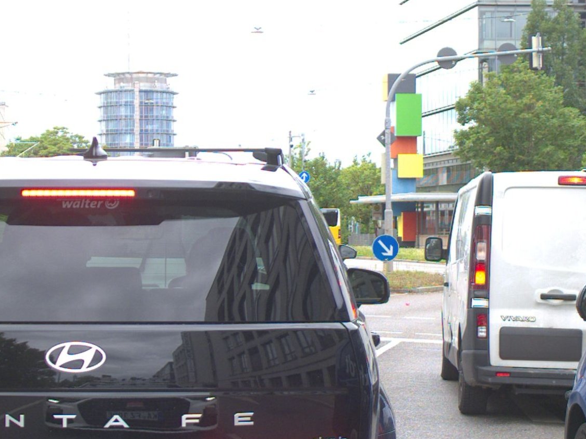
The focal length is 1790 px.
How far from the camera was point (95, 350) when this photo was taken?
4895 mm

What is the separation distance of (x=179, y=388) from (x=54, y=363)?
0.34 metres

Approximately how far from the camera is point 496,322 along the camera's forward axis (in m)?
13.4

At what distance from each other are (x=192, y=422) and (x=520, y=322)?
8.89 meters

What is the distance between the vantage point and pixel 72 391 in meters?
4.86

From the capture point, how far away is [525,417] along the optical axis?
14.2 meters

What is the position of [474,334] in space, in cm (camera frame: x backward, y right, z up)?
(-1456, 147, -93)

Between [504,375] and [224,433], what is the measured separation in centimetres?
857

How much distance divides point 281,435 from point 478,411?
9.35 meters

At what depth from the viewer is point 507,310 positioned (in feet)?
44.2

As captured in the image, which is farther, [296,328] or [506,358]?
[506,358]

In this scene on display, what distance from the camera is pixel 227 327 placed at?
16.5ft

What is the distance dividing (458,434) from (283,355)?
27.4 feet

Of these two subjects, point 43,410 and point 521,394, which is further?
point 521,394

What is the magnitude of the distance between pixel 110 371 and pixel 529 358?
29.5ft

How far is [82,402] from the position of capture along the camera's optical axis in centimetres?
485

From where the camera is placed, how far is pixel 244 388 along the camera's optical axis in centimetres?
488

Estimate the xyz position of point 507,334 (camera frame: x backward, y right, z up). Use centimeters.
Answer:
(-1344, 160, -86)

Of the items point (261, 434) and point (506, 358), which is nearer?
point (261, 434)

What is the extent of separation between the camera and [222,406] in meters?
4.88

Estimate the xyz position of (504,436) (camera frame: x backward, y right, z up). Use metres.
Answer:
(-12.93, 1.53, -1.55)
